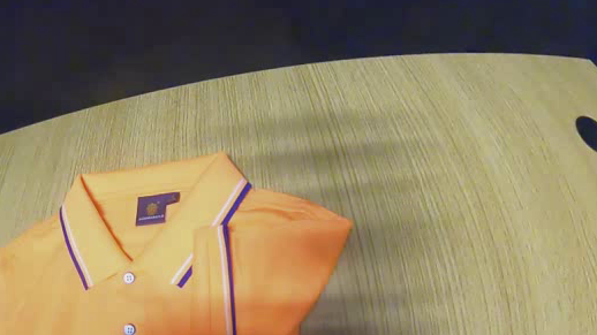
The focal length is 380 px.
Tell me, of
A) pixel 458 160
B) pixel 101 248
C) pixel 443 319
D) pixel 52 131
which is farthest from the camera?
pixel 52 131

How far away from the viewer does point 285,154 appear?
0.320 m

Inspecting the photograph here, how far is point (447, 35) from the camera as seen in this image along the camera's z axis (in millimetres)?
371

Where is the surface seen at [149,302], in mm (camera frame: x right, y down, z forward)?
(-104, 111, 234)

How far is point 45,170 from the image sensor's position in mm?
332

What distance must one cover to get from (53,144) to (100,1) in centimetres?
20.2

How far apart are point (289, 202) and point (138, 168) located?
0.461 ft

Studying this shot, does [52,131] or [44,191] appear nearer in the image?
[44,191]

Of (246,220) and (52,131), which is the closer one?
(246,220)

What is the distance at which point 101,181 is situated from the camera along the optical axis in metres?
0.303

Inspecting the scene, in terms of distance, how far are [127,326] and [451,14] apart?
443mm

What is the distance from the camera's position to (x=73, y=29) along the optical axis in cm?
28.6

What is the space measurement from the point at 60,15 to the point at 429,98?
36.2cm

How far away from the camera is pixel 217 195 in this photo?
0.284 metres

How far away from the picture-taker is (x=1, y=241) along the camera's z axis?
10.86 inches

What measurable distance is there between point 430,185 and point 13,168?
0.440m

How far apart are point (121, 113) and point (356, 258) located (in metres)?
0.302

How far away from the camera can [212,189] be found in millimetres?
287

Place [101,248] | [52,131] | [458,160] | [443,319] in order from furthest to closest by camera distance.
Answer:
[52,131]
[458,160]
[101,248]
[443,319]

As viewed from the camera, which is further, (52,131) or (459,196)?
(52,131)

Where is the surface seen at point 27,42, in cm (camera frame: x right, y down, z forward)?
(-25.5, -15.7, 28.0)

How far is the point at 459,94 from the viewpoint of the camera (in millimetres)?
358

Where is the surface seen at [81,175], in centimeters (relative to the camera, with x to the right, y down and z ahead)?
(-20.1, 0.5, 30.4)
